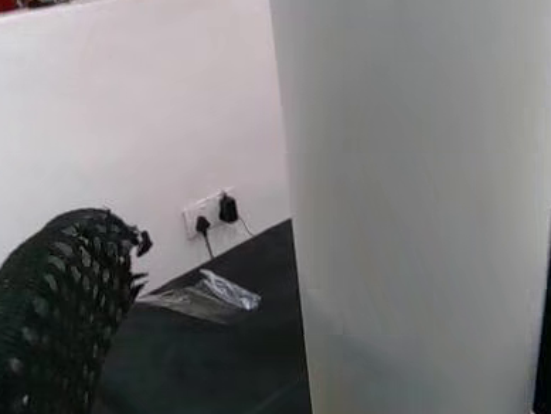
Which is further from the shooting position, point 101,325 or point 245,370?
point 245,370

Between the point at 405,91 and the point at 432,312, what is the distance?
0.026 m

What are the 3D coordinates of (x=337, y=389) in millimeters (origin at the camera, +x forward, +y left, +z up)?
(80, -9, -26)

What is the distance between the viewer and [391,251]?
6.7 centimetres

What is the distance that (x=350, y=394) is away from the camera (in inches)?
3.10

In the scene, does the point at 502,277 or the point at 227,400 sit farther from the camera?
the point at 227,400

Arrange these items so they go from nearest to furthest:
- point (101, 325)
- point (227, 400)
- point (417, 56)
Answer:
point (417, 56)
point (101, 325)
point (227, 400)

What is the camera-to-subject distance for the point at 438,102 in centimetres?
6.1

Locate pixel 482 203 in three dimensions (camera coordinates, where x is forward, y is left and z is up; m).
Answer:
(0.064, -0.023, 0.000)

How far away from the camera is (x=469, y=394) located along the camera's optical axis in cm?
7.2

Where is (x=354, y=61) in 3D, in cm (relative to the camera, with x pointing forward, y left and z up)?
(6.3, -0.9, 1.6)

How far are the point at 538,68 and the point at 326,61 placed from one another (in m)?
0.023

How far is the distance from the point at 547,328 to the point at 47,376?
2.65 inches

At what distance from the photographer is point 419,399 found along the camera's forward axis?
7.3 centimetres

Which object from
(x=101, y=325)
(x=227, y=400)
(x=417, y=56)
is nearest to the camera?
(x=417, y=56)

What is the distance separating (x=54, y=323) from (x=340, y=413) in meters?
0.042

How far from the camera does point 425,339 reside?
7.0 centimetres

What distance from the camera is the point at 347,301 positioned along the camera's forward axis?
0.241 ft

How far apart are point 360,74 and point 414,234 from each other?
0.019 metres

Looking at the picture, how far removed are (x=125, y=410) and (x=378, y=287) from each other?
11.89 inches

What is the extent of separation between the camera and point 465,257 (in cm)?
6.6

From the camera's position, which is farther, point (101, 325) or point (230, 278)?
point (230, 278)

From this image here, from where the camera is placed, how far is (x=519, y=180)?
64 millimetres
